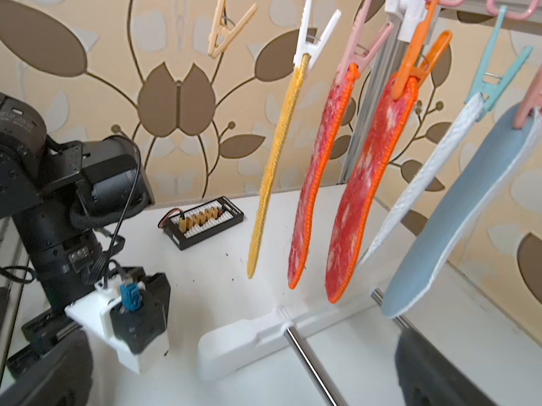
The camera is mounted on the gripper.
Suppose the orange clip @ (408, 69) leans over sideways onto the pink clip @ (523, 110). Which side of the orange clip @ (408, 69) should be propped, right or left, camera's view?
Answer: right
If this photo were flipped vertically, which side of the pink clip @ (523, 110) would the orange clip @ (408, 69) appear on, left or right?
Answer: left
